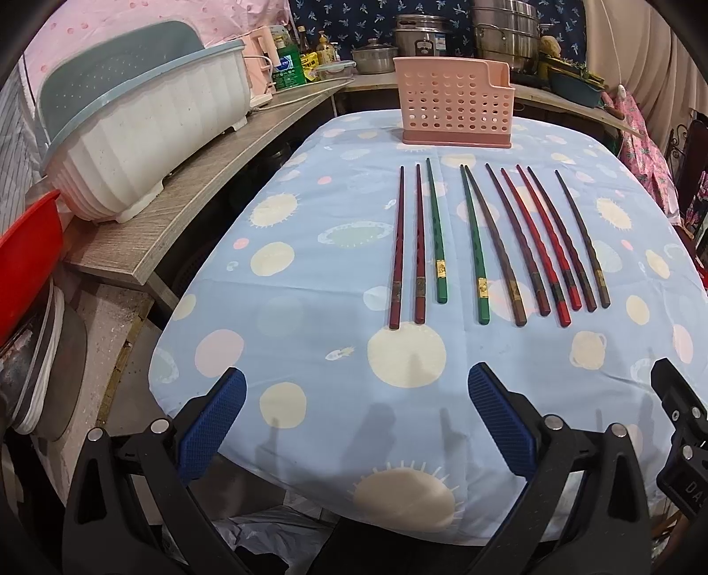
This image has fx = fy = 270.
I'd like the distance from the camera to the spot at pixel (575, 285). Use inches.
roughly 7.0 in
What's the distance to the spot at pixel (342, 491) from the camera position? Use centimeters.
roughly 13.0 cm
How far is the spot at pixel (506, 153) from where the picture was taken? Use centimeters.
roughly 33.5 cm
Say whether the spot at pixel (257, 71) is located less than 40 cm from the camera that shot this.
no
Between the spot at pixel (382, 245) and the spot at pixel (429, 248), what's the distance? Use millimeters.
roughly 43 mm
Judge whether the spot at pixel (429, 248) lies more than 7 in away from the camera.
yes
